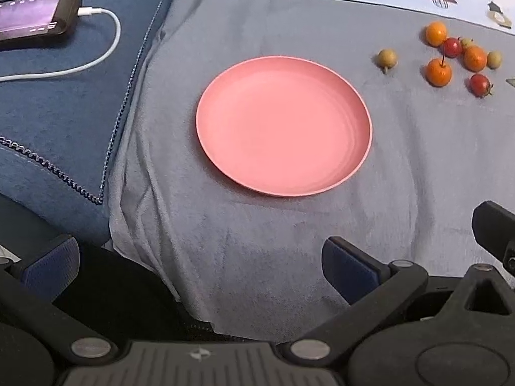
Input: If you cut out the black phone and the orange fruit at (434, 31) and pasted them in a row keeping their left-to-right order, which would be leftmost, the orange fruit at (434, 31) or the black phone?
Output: The black phone.
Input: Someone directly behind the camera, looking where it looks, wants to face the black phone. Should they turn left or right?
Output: Left.
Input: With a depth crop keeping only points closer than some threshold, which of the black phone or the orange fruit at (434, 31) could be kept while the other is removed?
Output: The black phone.
